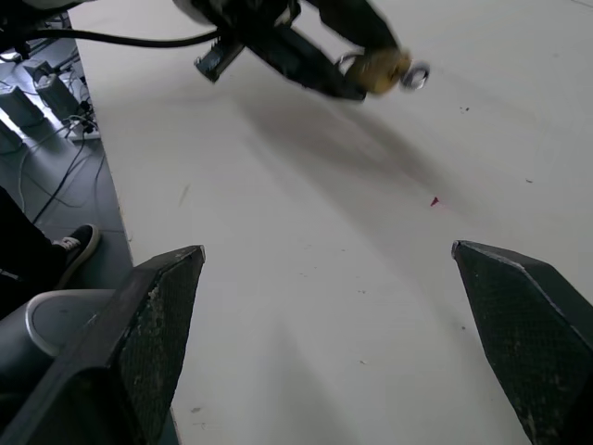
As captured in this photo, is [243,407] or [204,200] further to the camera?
[204,200]

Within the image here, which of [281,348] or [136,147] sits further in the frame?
[136,147]

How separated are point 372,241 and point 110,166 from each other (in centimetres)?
19.1

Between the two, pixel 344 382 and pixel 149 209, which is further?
pixel 149 209

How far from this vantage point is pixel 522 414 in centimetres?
7.3

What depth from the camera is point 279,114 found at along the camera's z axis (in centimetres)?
25.7

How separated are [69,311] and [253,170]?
24.4cm

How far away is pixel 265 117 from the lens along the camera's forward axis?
0.26 metres

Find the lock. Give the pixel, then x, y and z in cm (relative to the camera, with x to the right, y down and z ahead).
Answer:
[378, 68], at (4.5, -8.0, 18.8)

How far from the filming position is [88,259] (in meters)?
1.09

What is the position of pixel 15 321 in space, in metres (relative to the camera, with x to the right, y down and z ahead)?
(-0.253, 0.091, 0.327)

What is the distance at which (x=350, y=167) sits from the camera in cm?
21.7

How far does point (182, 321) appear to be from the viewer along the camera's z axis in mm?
86

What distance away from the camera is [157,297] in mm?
71

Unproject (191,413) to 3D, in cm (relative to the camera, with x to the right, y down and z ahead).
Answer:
(-4.1, 7.7, 14.6)

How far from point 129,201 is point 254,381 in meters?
0.14

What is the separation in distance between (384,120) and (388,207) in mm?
72

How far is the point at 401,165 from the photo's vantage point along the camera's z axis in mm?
211
